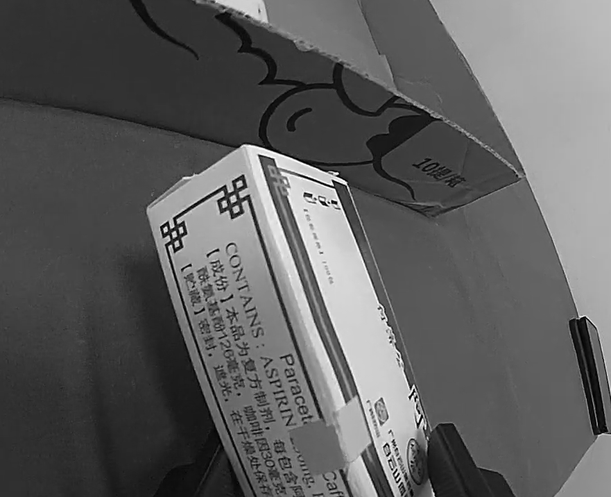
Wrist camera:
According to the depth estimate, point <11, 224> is 4.6 inches from the camera.
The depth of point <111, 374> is 4.6 inches.
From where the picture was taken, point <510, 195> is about 20.5 inches away.
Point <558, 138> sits 25.1 inches from the camera.
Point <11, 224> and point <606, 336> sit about 27.4 inches from each other.
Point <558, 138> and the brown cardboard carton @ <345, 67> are 25.5 inches apart.
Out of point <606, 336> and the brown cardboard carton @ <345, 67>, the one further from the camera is point <606, 336>.
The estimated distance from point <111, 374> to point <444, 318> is 8.1 inches.
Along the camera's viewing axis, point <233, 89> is 6.3 inches out.
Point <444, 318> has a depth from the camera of 10.3 inches.
